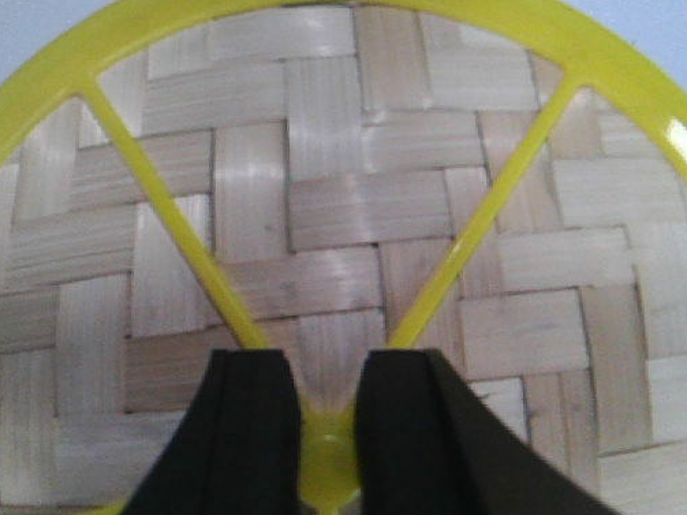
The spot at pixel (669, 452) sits 0.137 metres from the camera.
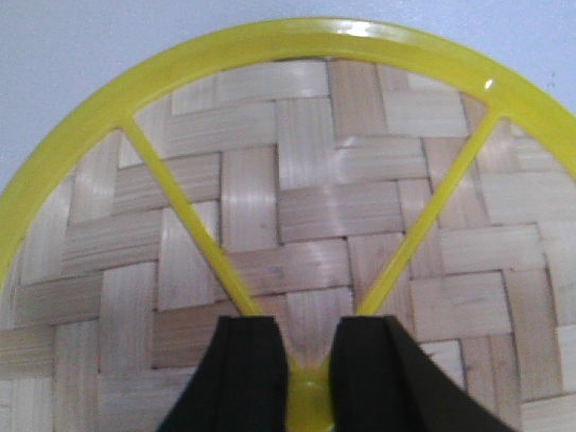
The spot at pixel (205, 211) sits 0.143 metres from the camera.
